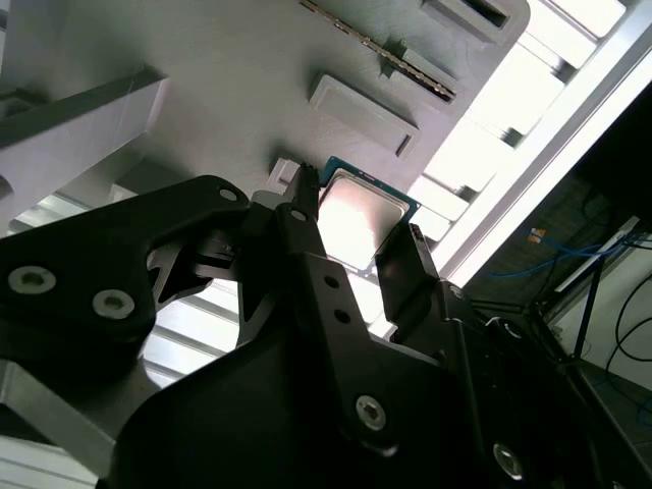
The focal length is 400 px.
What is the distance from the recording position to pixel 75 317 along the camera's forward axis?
62 millimetres

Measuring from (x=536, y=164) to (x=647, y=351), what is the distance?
57.79 inches

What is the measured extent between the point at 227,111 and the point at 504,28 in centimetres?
13.6

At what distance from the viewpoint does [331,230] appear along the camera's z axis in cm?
15.3

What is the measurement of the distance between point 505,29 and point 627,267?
123.5cm

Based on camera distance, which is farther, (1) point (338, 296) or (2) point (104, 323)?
(1) point (338, 296)

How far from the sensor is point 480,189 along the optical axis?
24.2 centimetres

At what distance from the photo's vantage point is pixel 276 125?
216 millimetres

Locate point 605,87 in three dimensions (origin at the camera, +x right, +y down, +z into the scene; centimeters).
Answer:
(14.9, -8.2, 21.1)

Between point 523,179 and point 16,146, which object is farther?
point 523,179

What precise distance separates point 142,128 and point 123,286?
164mm

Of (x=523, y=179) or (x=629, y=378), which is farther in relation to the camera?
(x=629, y=378)

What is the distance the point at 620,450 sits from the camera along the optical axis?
0.282ft

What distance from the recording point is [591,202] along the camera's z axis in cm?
116.7

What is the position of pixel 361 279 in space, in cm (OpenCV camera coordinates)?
(2.5, 2.6, 27.7)

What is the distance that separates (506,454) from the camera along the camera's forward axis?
6.7 cm

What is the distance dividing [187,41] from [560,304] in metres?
1.328

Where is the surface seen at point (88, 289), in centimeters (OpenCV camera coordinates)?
(-3.9, 0.8, 6.7)

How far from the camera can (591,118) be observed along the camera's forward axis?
0.219 metres

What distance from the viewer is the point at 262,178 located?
9.10 inches

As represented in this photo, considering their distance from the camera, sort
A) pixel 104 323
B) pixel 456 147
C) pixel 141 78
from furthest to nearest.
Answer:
1. pixel 456 147
2. pixel 141 78
3. pixel 104 323

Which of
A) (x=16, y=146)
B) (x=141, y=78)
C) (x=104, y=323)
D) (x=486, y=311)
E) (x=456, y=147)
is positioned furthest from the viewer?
(x=486, y=311)
